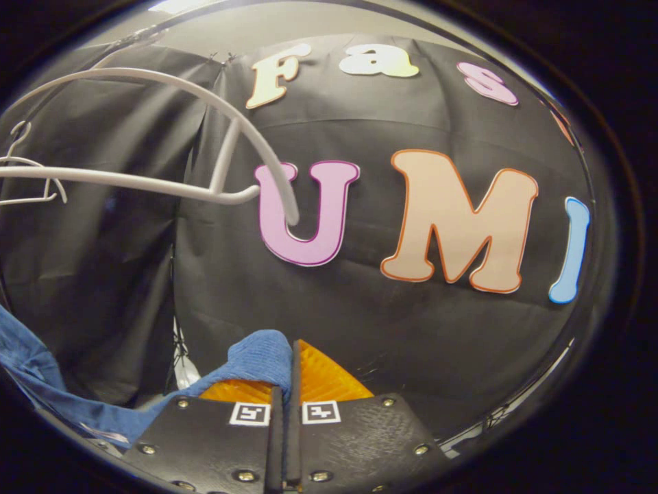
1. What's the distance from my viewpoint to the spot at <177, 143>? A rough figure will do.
56 cm
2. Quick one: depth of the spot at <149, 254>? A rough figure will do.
56 cm
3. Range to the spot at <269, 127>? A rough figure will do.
52 cm
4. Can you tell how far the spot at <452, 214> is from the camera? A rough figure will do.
36 cm
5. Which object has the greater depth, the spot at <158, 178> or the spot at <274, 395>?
the spot at <158, 178>
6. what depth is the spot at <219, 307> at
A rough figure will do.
61 cm
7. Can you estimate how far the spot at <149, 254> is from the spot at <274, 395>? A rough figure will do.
76 cm
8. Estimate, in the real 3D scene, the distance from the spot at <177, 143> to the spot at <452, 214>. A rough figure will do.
87 cm
